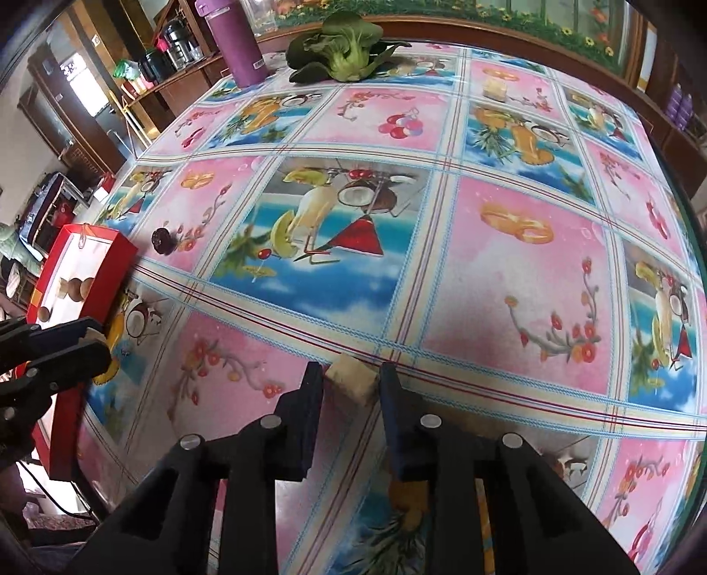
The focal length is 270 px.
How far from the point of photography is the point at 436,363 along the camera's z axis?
0.417 feet

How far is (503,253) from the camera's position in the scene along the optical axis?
0.14 metres

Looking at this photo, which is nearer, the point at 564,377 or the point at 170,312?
the point at 564,377

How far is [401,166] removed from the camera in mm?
183

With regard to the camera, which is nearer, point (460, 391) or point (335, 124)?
point (460, 391)

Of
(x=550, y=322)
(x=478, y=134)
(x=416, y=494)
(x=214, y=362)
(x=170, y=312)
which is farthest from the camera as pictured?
(x=478, y=134)

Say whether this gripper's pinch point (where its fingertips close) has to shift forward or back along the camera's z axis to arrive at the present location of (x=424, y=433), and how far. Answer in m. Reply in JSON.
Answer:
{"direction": "back", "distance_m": 0.056}

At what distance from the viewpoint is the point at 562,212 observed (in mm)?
147

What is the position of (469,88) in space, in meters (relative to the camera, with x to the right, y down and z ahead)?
(0.143, -0.254, 0.232)

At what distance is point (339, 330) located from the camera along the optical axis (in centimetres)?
14.2

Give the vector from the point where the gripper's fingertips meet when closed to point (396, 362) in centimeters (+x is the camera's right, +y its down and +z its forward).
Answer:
(2.2, -0.5, 0.2)

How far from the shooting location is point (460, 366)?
0.12m

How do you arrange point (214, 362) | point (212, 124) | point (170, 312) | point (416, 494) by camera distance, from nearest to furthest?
point (416, 494) < point (214, 362) < point (170, 312) < point (212, 124)

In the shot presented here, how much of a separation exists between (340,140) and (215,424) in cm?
23.5

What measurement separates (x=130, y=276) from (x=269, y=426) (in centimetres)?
22.7

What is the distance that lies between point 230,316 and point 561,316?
0.653 ft

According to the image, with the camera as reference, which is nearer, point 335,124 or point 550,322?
point 550,322

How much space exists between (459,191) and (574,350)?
126 mm

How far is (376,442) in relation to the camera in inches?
4.57

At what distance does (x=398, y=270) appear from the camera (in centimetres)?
15.1

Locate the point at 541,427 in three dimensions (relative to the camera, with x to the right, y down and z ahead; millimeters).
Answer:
(98, 66, 102)

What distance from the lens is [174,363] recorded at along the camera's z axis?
15.0 cm

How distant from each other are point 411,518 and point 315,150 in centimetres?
26.6

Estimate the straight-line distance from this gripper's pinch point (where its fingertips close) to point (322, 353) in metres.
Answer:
0.02

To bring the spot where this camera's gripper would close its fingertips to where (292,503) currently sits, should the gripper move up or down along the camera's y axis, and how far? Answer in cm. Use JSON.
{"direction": "down", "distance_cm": 6.6}

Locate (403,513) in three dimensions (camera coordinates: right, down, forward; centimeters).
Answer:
(2.5, 10.2, 9.8)

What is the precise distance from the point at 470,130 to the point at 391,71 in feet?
0.61
